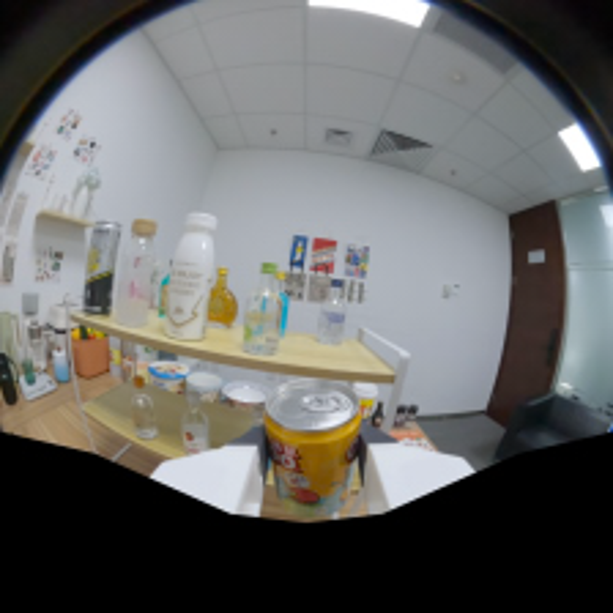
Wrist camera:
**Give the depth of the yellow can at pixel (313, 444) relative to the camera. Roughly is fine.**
About 0.09 m from the camera.

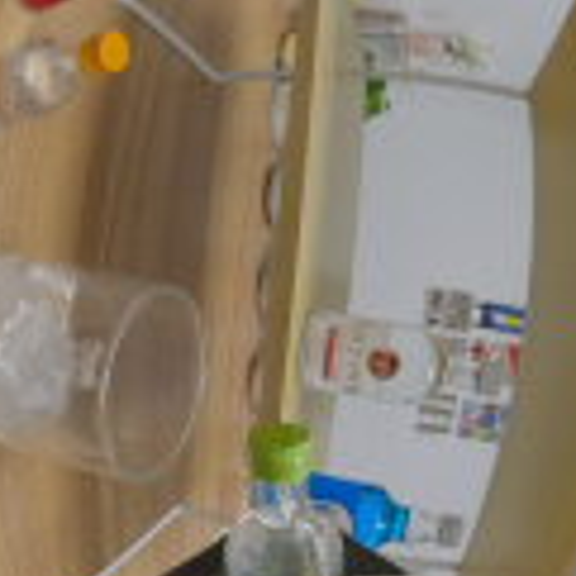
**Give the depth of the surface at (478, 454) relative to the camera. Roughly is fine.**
About 1.83 m from the camera.

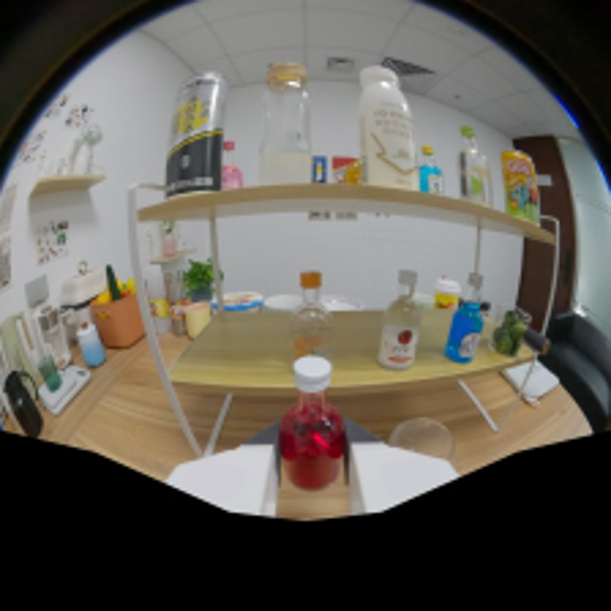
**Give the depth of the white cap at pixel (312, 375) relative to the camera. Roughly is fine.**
About 0.09 m from the camera.

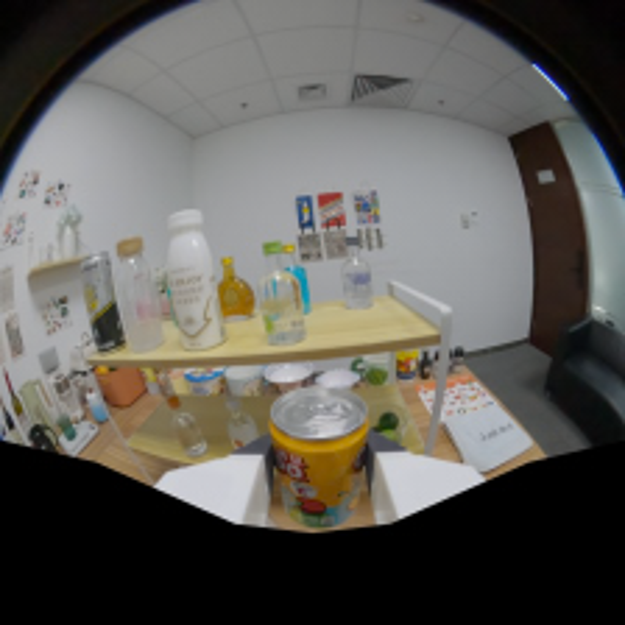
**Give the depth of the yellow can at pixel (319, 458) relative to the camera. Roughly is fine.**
About 0.09 m from the camera.

